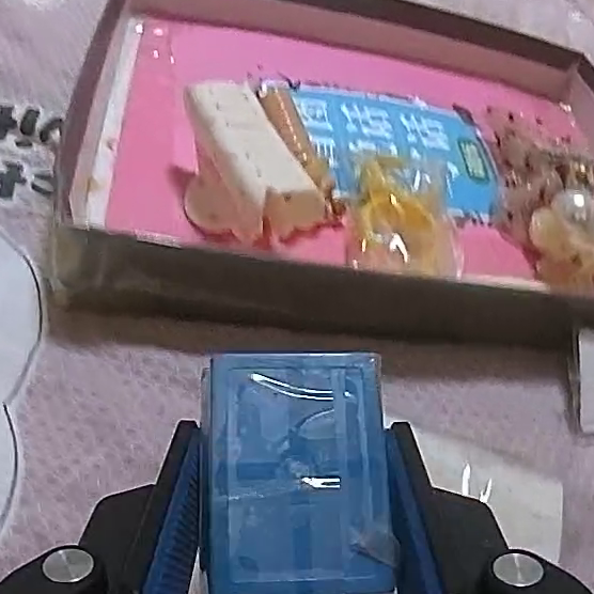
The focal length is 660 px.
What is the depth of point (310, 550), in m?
0.091
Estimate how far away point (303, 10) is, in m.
0.369
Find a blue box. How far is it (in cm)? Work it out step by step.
Pixel: (295, 478)
Edges: (207, 483), (388, 482)
Apparent span = sqrt((388 - 207)^2 + (483 - 482)^2) = 181 px
Real span: about 2.7 cm
Distance from the camera = focal length * real span / apparent span = 660 * 2.7 / 181 = 9.8 cm
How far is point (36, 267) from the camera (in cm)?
22.0
